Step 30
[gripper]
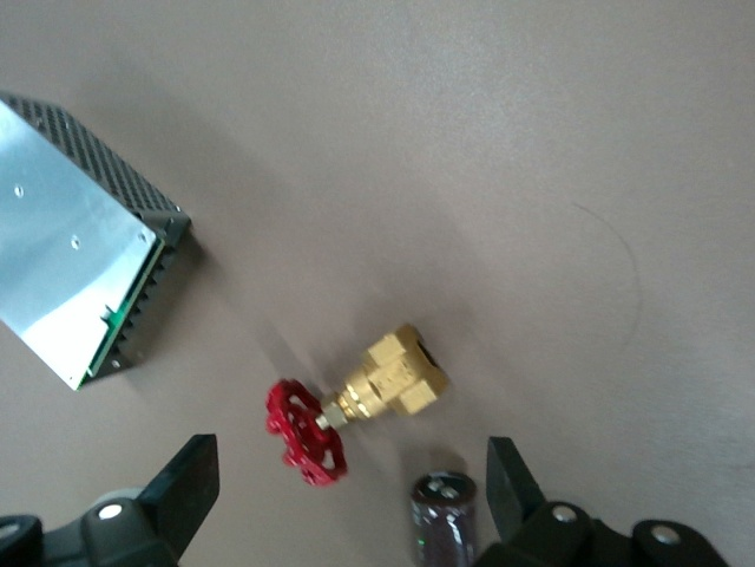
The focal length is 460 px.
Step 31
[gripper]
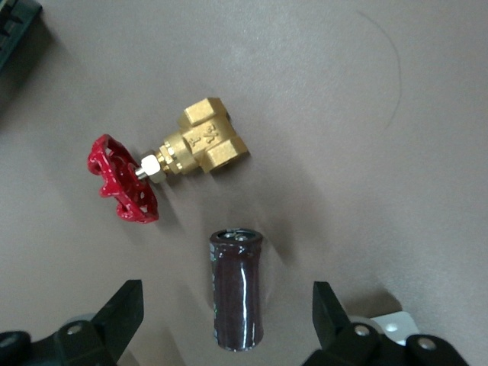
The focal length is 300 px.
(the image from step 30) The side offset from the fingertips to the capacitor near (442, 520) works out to 0.037 meters to the right.
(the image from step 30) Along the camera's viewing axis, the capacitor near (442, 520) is 0.195 meters out.
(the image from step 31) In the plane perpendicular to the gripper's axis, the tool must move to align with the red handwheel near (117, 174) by 0.053 meters to the left and 0.069 meters up.
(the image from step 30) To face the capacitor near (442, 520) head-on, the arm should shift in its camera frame down.
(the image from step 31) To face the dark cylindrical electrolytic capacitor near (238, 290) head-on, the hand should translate 0.006 meters to the right and 0.007 meters up.
